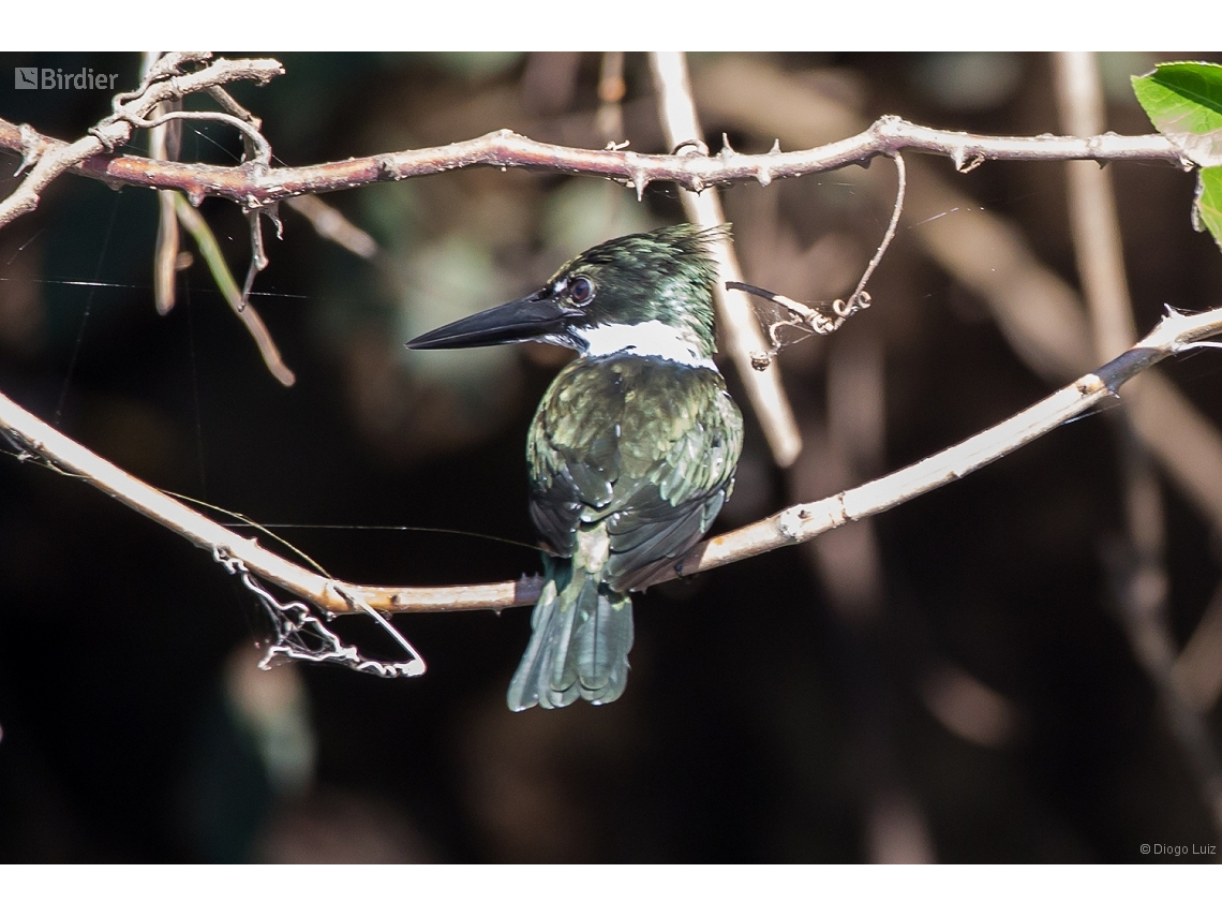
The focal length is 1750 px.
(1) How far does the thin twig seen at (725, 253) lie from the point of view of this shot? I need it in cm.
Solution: 74.2
